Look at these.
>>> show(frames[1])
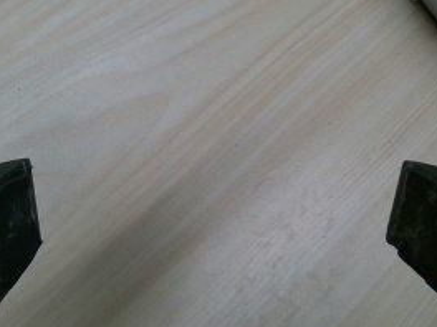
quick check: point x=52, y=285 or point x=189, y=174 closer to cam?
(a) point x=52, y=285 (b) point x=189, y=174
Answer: (a) point x=52, y=285
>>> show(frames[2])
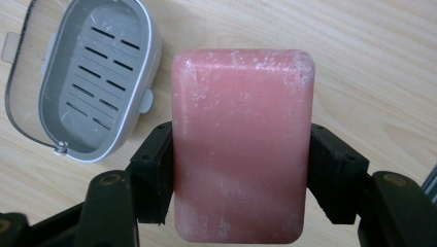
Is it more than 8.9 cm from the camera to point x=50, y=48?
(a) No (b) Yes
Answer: (b) Yes
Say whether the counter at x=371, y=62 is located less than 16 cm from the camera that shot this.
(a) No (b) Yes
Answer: (a) No
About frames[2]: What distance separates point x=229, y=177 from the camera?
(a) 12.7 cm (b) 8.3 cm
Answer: (b) 8.3 cm
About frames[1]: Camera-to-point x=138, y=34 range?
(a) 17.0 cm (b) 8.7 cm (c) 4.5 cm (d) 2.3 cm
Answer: (a) 17.0 cm
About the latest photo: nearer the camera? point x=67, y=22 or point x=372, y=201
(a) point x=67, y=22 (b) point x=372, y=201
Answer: (b) point x=372, y=201
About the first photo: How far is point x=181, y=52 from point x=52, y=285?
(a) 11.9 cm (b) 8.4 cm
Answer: (a) 11.9 cm
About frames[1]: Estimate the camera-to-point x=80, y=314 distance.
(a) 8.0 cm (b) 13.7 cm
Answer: (b) 13.7 cm
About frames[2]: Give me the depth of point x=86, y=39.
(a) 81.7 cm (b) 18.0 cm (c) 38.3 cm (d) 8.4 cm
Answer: (b) 18.0 cm
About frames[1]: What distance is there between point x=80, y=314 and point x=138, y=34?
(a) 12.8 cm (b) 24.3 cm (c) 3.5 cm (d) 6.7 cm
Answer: (a) 12.8 cm
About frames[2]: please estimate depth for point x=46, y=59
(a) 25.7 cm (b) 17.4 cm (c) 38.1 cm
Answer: (b) 17.4 cm
